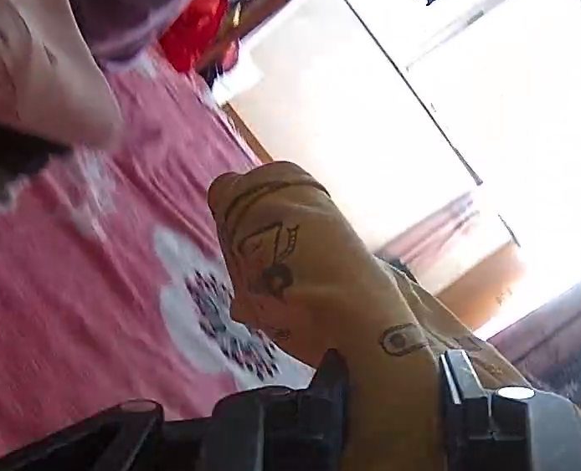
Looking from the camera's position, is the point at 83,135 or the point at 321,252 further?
the point at 83,135

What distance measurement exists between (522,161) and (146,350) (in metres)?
3.64

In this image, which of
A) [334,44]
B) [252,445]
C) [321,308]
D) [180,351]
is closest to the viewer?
[252,445]

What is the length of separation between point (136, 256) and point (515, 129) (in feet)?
11.63

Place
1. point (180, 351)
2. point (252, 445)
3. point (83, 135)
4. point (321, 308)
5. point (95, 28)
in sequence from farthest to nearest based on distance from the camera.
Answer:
point (95, 28) > point (180, 351) > point (83, 135) > point (321, 308) > point (252, 445)

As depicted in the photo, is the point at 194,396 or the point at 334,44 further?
the point at 334,44

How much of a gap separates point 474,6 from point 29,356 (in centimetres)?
368.5

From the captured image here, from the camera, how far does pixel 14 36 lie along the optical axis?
205mm

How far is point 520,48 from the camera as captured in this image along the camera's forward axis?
138.45 inches

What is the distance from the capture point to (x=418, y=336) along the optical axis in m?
0.15

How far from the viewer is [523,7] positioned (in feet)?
11.29

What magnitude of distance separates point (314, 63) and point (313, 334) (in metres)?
3.54

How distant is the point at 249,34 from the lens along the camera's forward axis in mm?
1554

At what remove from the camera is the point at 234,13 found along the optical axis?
4.860 feet

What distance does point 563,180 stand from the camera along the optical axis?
11.992ft

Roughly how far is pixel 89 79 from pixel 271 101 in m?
3.42

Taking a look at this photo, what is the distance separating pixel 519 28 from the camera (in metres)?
3.48

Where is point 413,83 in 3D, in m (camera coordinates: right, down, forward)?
(0.724, -0.914, 3.601)

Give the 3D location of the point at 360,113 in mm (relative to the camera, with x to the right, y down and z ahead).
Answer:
(406, -725, 3636)

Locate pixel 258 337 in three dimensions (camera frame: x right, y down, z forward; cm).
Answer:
(-3.3, 9.9, 60.6)

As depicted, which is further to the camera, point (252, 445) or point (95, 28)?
point (95, 28)

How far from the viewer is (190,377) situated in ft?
1.45

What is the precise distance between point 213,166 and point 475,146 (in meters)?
3.13
